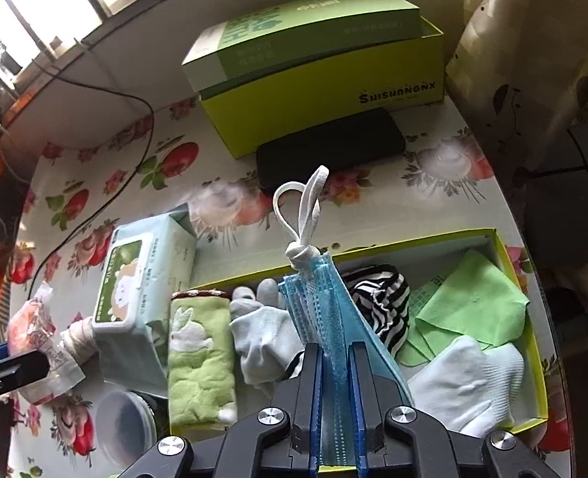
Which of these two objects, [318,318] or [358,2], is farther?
[358,2]

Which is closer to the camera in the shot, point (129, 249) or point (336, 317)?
point (336, 317)

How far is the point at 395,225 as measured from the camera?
11.07 inches

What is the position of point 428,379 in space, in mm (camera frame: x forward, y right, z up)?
(176, 84, -88)

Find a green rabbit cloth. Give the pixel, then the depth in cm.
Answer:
(199,359), 23.4 cm

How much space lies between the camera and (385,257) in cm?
24.3

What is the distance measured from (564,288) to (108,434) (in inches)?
27.40

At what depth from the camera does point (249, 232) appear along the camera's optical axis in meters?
0.329

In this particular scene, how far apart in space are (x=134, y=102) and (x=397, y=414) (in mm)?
614

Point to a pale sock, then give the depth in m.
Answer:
(264,338), 0.208 m

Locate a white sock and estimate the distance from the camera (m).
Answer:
(468, 379), 0.167 m

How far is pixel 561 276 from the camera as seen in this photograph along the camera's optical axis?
422 millimetres

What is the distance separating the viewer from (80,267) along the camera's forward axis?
40.7 cm

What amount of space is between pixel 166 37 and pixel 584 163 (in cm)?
70.9

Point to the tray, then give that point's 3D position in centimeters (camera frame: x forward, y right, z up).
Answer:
(529, 355), at (16.9, 16.3, -7.9)

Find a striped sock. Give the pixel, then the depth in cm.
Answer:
(384, 301), 20.8 cm

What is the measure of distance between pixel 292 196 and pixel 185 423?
0.237 meters

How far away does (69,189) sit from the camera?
1.725 ft

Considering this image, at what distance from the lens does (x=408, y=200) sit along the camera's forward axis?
290 millimetres

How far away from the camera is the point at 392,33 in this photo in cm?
27.0

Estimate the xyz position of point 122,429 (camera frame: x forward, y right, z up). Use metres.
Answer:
(0.206, -0.149, -0.151)
